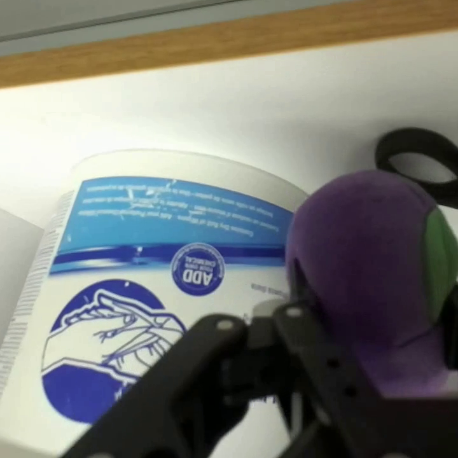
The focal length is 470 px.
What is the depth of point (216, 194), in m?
0.22
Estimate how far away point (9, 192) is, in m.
0.31
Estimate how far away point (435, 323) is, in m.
0.14
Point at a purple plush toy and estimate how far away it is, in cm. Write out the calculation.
Pixel: (372, 245)
Opposite edges: (328, 183), (443, 358)
Size in the image = √((443 − 328)² + (358 − 183)²) = 209 px
True size ≈ 6.6 cm
Depth = focal length × true size ÷ size in the image = 470 × 6.6 ÷ 209 = 14.8 cm
